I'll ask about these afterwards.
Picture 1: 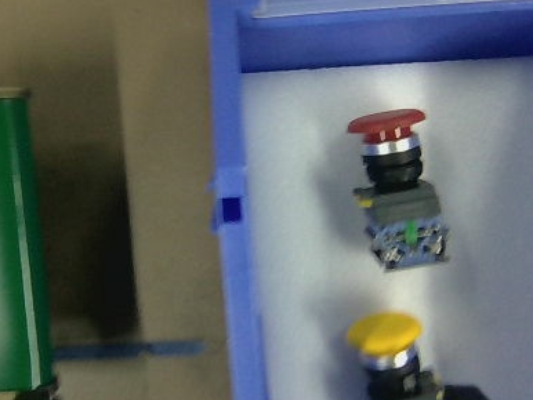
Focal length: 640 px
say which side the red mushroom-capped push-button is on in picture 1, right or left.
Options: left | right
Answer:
right
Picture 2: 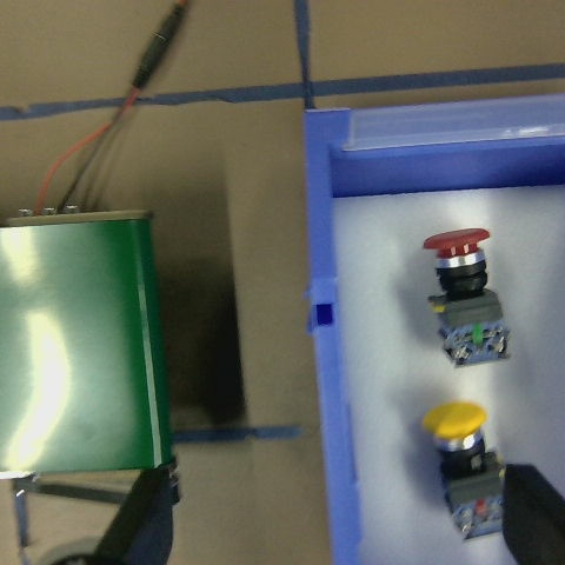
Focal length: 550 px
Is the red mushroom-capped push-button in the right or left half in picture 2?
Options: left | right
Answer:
right
